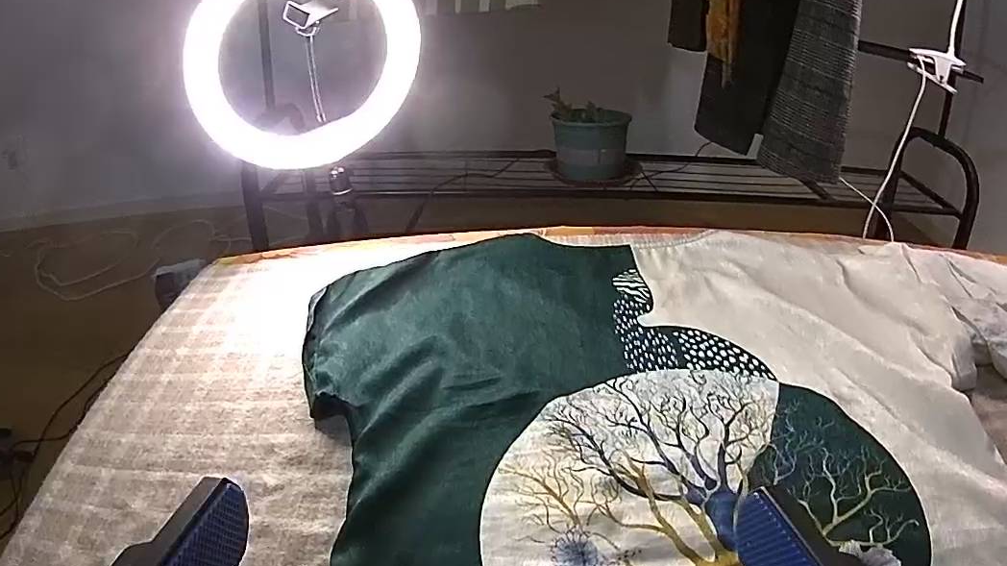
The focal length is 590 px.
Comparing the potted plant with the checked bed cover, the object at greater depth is the potted plant.
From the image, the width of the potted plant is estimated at 5.1 in.
